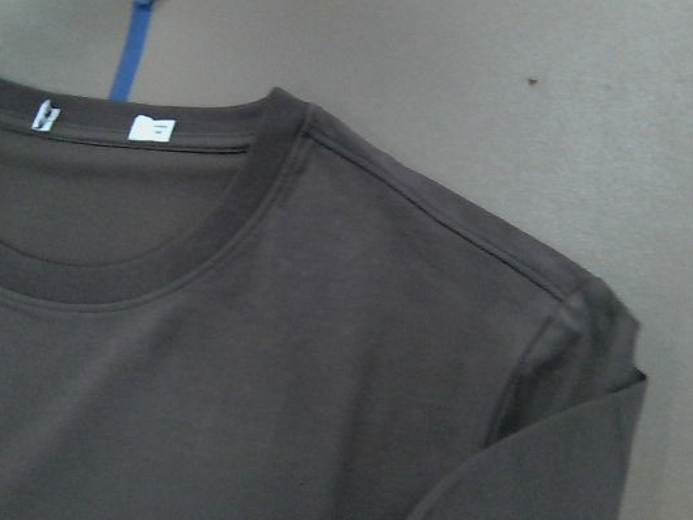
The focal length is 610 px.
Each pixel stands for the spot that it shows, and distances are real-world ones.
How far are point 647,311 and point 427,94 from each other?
12.8cm

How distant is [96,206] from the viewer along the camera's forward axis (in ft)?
0.893

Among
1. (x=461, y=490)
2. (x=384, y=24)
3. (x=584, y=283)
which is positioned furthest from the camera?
(x=384, y=24)

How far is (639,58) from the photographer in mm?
267

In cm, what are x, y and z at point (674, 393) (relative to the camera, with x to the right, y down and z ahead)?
(12.2, 5.0, 22.9)

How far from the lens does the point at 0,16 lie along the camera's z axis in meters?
0.307

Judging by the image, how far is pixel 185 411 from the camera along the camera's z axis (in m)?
0.241

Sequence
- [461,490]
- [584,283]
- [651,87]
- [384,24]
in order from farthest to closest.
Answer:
[384,24], [651,87], [584,283], [461,490]

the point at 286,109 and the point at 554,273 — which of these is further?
the point at 286,109

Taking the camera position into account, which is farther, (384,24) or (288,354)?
(384,24)

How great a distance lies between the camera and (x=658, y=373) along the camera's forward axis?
0.759ft

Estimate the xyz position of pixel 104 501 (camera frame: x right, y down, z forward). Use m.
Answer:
(-0.096, 0.096, 0.234)

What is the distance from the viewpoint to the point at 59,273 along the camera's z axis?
0.866ft

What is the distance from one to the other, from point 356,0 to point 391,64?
0.038 metres

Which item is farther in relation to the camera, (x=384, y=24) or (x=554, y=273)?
(x=384, y=24)

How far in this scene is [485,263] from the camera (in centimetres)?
24.8

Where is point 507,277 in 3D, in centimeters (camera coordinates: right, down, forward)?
(6.4, 0.7, 24.5)

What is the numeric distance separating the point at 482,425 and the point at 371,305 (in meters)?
0.063

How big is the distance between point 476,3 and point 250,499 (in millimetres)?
236

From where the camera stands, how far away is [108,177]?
275 millimetres

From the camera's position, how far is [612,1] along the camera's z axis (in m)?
0.276

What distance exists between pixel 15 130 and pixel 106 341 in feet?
0.387
